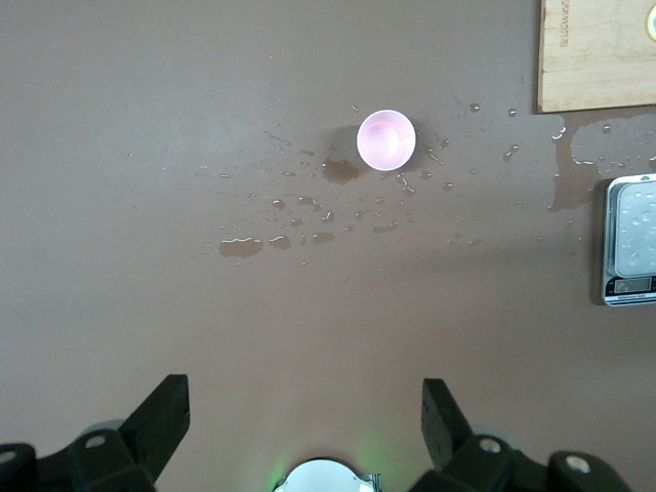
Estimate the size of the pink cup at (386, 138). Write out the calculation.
True size: about 8.3 cm
Endpoints: (372, 167), (399, 113)
Apparent size = sqrt((399 - 372)^2 + (167 - 113)^2) = 60 px
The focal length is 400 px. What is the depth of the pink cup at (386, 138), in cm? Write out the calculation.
Depth = focal length * true size / apparent size = 400 * 8.3 / 60 = 55.3 cm
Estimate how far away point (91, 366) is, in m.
0.703
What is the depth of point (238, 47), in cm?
57.4
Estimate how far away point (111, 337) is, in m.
0.689
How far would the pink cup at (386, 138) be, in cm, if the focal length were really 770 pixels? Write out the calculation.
Depth = focal length * true size / apparent size = 770 * 8.3 / 60 = 106.5 cm
